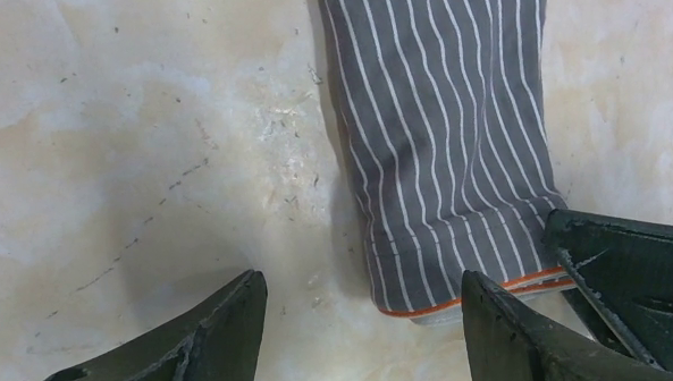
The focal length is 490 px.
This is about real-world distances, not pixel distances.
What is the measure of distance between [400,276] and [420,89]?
0.192ft

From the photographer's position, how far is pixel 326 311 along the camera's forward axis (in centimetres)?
16.7

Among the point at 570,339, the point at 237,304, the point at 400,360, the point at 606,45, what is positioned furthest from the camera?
the point at 606,45

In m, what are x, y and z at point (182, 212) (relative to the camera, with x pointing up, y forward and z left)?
(-0.006, 0.142, 0.044)

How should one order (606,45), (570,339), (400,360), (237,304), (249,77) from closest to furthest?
(570,339)
(237,304)
(249,77)
(400,360)
(606,45)

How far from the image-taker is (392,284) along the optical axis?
0.503ft

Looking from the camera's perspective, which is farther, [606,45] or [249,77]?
[606,45]

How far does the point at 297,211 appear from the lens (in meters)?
0.16

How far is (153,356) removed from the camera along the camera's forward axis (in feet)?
0.27

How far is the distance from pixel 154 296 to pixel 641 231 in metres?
0.15

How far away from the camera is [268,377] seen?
0.523 ft

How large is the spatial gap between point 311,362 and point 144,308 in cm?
5.9

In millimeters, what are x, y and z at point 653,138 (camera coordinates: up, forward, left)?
(27, 244, -163)

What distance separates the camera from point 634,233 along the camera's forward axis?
0.14 meters

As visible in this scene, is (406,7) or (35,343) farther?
(406,7)

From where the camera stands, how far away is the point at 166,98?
13.7 cm

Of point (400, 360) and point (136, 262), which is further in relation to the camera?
point (400, 360)

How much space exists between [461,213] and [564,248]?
35 mm

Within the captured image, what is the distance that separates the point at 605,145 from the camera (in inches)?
8.94

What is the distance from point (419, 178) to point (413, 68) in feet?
0.11

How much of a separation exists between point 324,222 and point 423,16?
0.237 feet

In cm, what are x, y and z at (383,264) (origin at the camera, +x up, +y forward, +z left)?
(-2.4, 15.4, -1.5)

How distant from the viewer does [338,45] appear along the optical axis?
152 millimetres
